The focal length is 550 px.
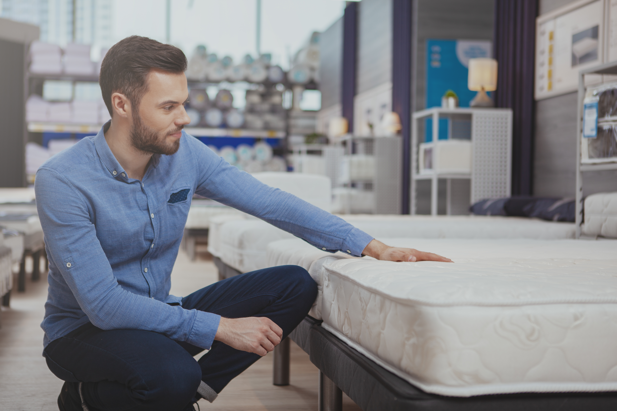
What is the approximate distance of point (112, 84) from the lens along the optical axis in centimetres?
113

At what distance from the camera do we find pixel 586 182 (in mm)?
3348

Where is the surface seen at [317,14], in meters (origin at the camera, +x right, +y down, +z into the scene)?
(0.15, -3.05, 8.72)

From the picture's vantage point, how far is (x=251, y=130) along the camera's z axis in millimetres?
6984

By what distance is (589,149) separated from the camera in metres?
2.41

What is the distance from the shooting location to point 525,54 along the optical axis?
408 centimetres

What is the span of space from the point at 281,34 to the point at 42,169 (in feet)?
26.6

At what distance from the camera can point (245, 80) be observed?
23.0ft

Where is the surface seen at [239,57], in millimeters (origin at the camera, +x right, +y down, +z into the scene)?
(-1069, -2313, 8516)

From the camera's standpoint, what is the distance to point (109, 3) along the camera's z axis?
316 inches

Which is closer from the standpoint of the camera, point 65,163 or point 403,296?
point 403,296

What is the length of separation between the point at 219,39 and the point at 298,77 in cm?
186

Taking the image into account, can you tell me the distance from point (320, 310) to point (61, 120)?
19.3ft

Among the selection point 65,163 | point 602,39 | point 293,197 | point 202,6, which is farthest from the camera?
point 202,6

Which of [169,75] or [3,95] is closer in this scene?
[169,75]

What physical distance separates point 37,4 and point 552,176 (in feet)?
23.3

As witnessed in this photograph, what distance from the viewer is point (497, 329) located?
2.50 ft

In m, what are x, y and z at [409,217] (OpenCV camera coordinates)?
(0.58, 0.07, 3.12)

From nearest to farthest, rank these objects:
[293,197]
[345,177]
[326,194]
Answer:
[293,197], [326,194], [345,177]

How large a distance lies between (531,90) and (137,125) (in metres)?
3.61

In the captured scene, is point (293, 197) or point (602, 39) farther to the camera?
point (602, 39)

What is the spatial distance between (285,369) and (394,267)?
2.51 ft

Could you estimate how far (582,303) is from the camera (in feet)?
2.60
